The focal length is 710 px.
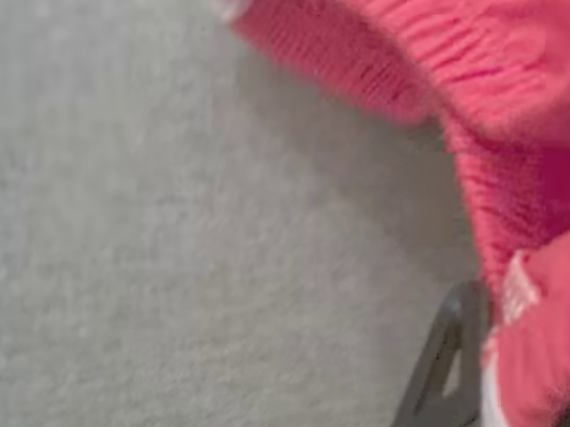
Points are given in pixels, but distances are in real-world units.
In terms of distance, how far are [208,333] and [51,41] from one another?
0.082m

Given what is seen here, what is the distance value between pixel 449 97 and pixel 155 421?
8.6 cm

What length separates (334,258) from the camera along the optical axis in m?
0.163

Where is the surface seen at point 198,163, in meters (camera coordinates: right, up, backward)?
(-0.018, 0.011, -0.174)

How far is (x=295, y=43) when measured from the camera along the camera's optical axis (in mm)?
175

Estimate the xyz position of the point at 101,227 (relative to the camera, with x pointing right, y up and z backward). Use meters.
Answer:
(-0.037, -0.003, -0.167)

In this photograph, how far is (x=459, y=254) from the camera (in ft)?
0.535

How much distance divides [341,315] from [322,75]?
0.058 metres

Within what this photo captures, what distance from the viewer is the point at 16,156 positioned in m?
0.175

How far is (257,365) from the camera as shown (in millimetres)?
154

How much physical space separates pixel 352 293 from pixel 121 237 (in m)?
0.050

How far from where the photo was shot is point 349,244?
16.5 cm

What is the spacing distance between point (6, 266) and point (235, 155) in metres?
0.052

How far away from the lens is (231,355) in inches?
6.11

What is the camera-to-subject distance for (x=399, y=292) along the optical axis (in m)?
0.160

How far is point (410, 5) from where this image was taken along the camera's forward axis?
138 mm

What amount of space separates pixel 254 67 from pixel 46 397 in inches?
3.46

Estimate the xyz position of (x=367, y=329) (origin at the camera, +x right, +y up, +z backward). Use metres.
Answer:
(0.018, -0.026, -0.156)
